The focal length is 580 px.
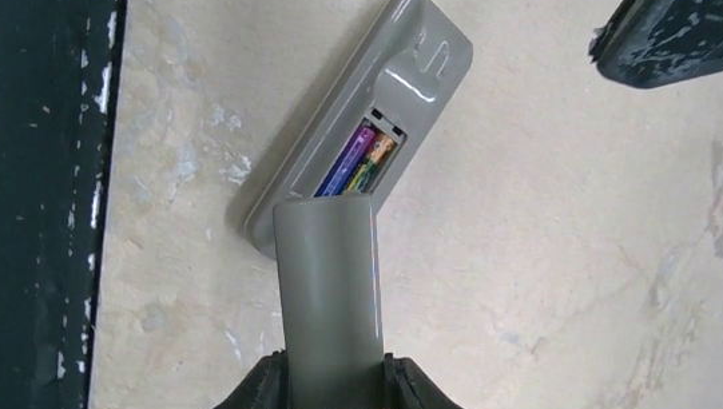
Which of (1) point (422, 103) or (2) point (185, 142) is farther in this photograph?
(1) point (422, 103)

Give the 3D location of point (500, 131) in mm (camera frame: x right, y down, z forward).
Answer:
(73, -38, 309)

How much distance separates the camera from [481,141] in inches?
12.03

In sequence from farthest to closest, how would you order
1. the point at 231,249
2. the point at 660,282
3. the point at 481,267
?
1. the point at 660,282
2. the point at 481,267
3. the point at 231,249

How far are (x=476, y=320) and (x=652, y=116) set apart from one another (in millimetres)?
164

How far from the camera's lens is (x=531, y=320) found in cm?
35.2

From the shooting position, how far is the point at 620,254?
373mm

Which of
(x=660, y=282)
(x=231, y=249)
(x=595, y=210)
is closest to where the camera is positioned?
(x=231, y=249)

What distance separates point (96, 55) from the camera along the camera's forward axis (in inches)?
8.57

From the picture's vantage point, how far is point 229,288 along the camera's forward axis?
0.26 m

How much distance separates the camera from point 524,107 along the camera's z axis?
313mm

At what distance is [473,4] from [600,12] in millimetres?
83

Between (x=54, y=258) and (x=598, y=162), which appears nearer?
(x=54, y=258)

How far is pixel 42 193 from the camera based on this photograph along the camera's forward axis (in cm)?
21.9

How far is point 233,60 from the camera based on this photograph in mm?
242

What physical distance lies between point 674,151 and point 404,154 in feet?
0.68

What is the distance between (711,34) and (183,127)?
189 mm

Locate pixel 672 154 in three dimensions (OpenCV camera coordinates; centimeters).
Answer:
(19.7, -3.1, 37.3)

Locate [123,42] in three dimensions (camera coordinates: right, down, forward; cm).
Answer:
(-9.1, -6.2, 22.3)

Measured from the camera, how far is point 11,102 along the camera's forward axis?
0.21 m

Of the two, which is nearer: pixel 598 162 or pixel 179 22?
pixel 179 22

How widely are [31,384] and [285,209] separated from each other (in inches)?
6.78

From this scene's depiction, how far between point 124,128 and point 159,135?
0.01 meters
